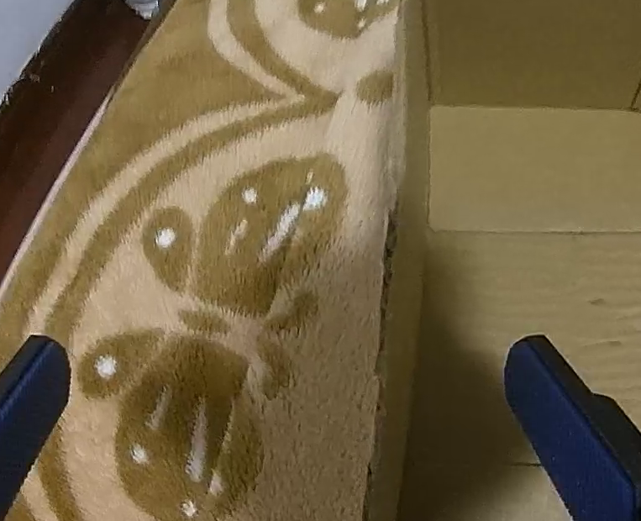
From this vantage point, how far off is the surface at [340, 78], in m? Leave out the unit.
0.291
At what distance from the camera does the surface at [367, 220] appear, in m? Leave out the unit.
0.245
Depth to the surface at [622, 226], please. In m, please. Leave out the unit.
0.207
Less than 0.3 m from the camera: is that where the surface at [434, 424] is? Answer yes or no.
Yes
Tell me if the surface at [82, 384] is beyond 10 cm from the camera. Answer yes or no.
Yes
